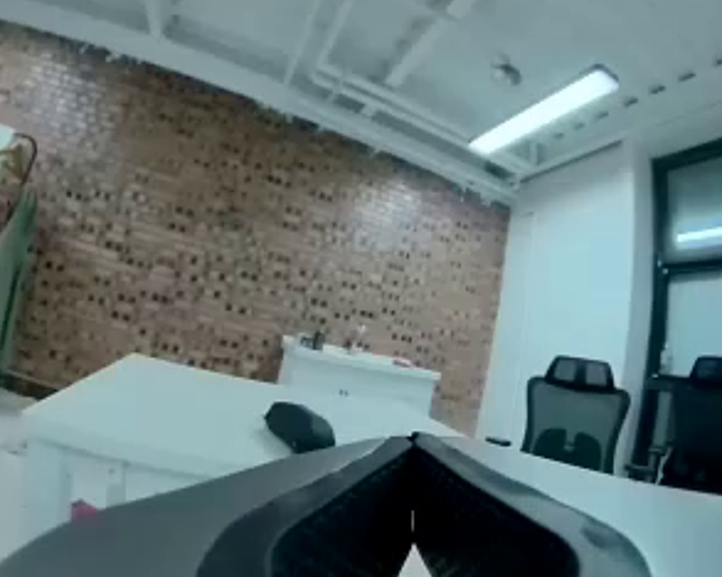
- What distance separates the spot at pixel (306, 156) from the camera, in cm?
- 264.2 cm
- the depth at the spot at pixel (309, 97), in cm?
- 260.4 cm
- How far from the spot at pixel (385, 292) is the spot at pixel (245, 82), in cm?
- 186.6 cm
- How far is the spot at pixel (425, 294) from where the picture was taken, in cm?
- 292.3 cm
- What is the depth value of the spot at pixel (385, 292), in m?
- 2.808 m
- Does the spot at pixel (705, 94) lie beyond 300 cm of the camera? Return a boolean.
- false
